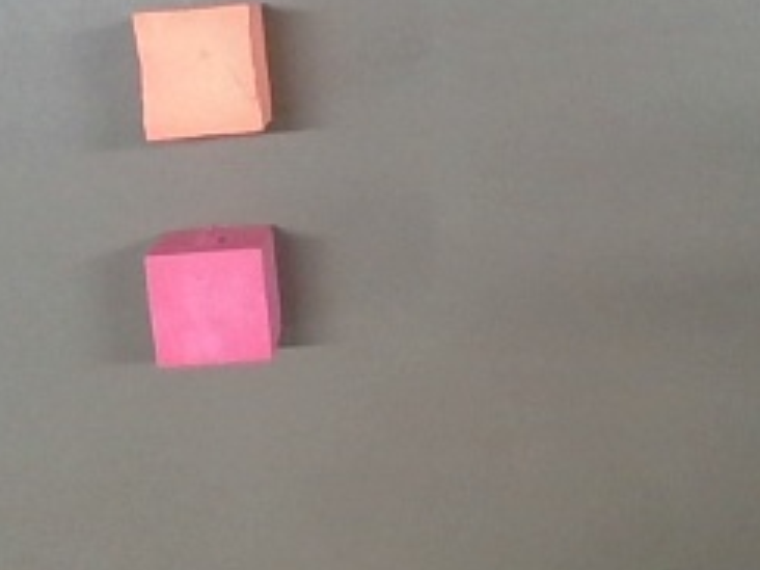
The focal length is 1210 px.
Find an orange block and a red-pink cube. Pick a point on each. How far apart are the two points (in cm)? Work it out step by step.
Orange block: at (200, 57), depth ≈ 59.1 cm
Red-pink cube: at (216, 291), depth ≈ 61.1 cm
Difference across the image ≈ 11.6 cm
Depth difference = 61.1 − 59.1 = 2.0 cm
Straight-line distance = √(difference across the image² + depth difference²) = √(11.6² + 2.0²) = 11.8 cm
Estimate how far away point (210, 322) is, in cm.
61.3
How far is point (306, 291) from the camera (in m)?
0.67
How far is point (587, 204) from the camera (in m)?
0.66
